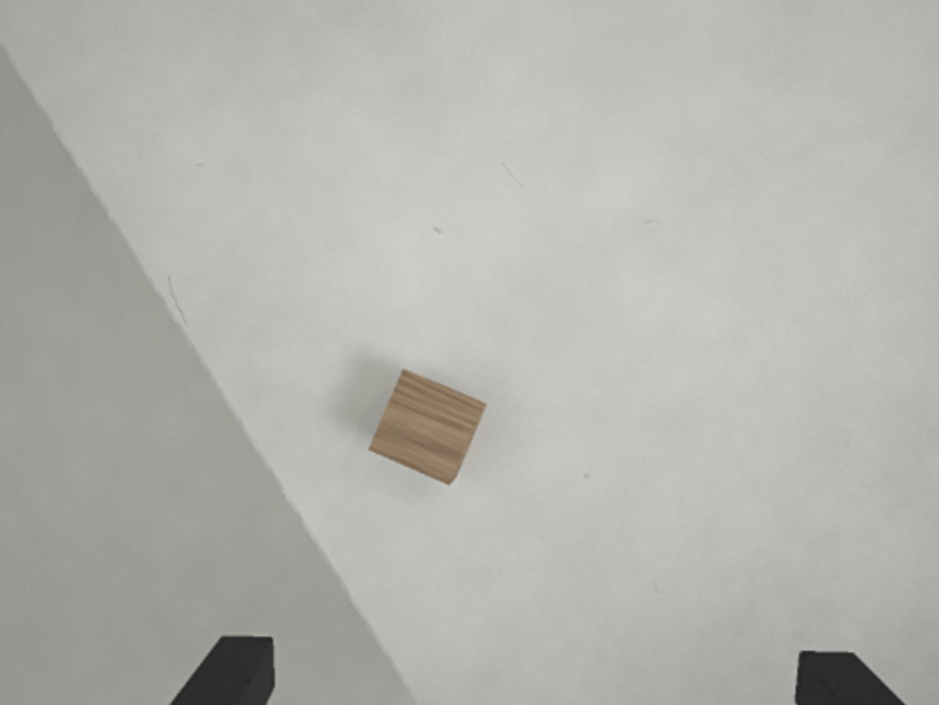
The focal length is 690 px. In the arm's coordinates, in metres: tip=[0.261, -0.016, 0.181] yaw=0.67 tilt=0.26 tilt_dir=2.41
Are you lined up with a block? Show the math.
Block: pixel (428, 427)
Going straight down, the gripper lands at: (519, 527)
Error right in the picture ≈ -0.030 m
Error up in the picture ≈ 0.036 m
Picture right, in the arm's axes = (cos(yaw), sin(yaw)) = (cos(0.67), sin(0.67)) = (0.784, 0.621)
Picture up, in the arm's axes = (-sin(yaw), cos(yaw)) = (-0.621, 0.784)
Move = error right × picture right + error up × picture up = -0.030 × (0.784, 0.621) + 0.036 × (-0.621, 0.784) = (-0.046, 0.010) m
Goal = tip + move = (0.261, -0.016) + (-0.046, 0.010) = (0.215, -0.006) m
Distance to move = √((-0.046)² + 0.010²) = 0.047 m
Lined up (within 0.02 m)? 0.047 ≥ 0.02, so no
